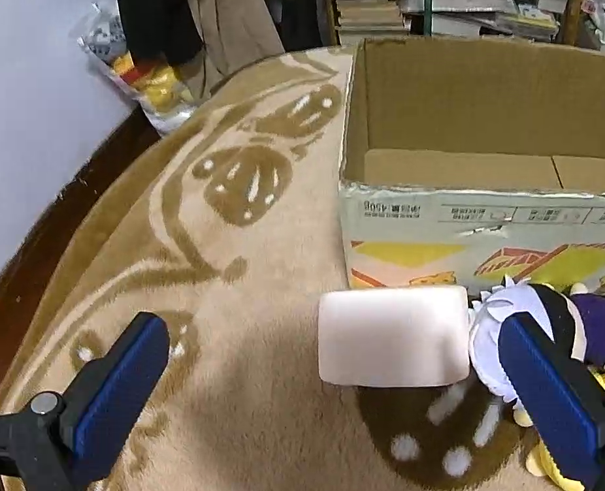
[request] How long would a straight line from the surface at (277, 283) to the surface at (454, 46) be? Measure in cm.
[reply] Approximately 20.8cm
[request] How long would a straight line from the surface at (601, 392) to the surface at (536, 17) be? Measure in cm.
[reply] Approximately 112.7cm
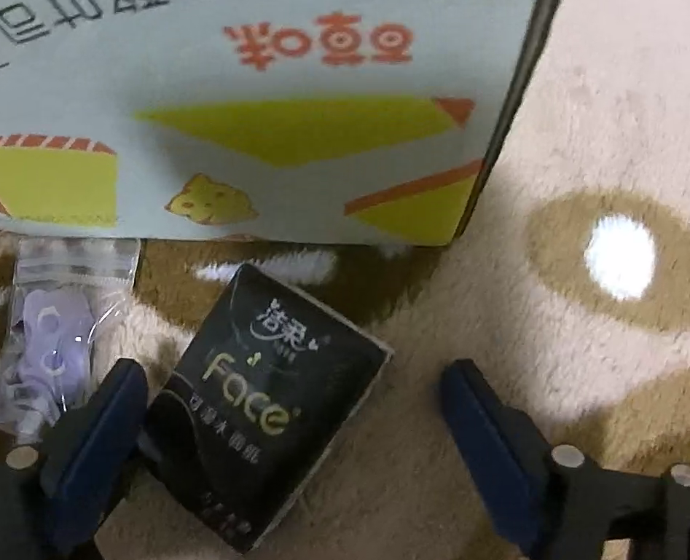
[request] How long would a straight line from the surface at (499, 504) to the surface at (620, 54) be? Measure in cm.
[reply] Approximately 17.6cm
[request] How long would a straight line from the surface at (663, 146) to the surface at (356, 116) be? Measure in cm.
[reply] Approximately 13.7cm
